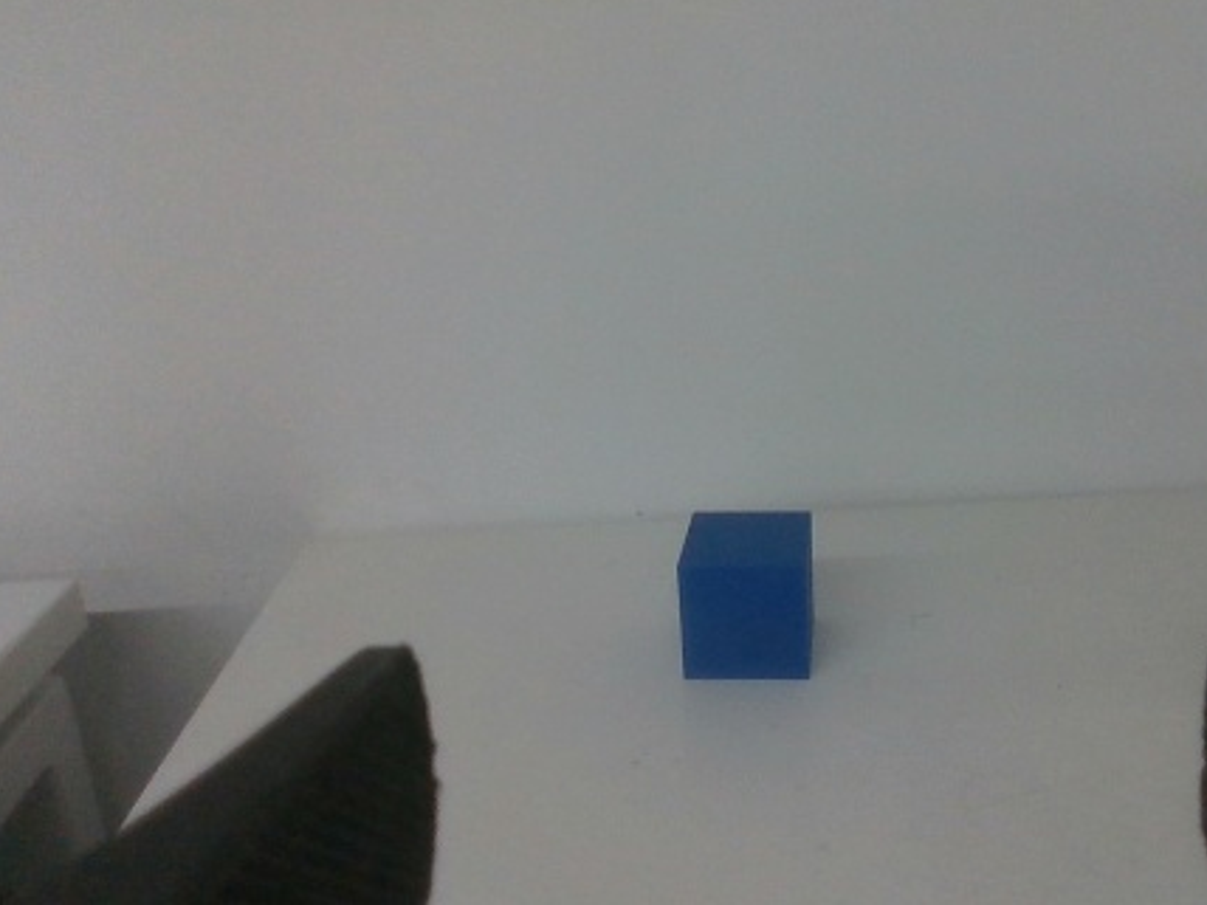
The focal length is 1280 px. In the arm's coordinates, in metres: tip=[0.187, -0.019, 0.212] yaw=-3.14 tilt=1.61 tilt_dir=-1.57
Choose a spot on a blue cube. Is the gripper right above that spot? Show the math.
Blue cube: at (745, 553)
Going straight down, the gripper lands: below the picture
Error right in the picture: about -0.023 m
Error up in the picture: about 0.358 m
Picture right, in the arm's axes = (cos(yaw), sin(yaw)) = (cos(-3.14), sin(-3.14)) = (-1.000, -0.002)
Picture up, in the arm's axes = (-sin(yaw), cos(yaw)) = (0.002, -1.000)
Move = error right * picture right + error up * picture up = -0.023 * (-1.000, -0.002) + 0.358 * (0.002, -1.000) = (0.024, -0.358) m
Target = tip + move = (0.187, -0.019) + (0.024, -0.358) = (0.211, -0.377) m
Length of the move = sqrt(0.024^2 + (-0.358)^2) = 0.359 m
Lined up (within 0.02 m)? 0.359 >= 0.02, so no
